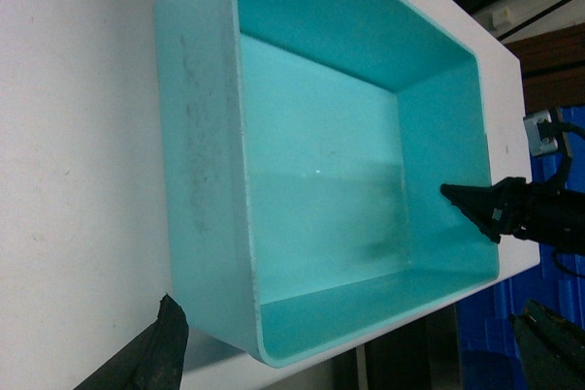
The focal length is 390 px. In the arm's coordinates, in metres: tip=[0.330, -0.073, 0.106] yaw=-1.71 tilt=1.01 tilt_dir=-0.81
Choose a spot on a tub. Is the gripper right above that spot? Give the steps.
Tub: pixel (320, 164)
Spot straight below the gripper: (121, 319)
Gap right in the image ≈ 0.163 m
Gap up in the image ≈ 0.133 m
Image right, in the arm's axes = (cos(yaw), sin(yaw)) = (cos(-1.71), sin(-1.71)) = (-0.139, -0.990)
Image up, in the arm's axes = (-sin(yaw), cos(yaw)) = (0.990, -0.139)
Move = gap right × image right + gap up × image up = 0.163 × (-0.139, -0.990) + 0.133 × (0.990, -0.139) = (0.109, -0.180) m
Target = tip + move = (0.330, -0.073) + (0.109, -0.180) = (0.439, -0.253) m
Length of the move = √(0.109² + (-0.180)²) = 0.210 m
Lined up (within 0.02 m)? 0.210 ≥ 0.02, so no
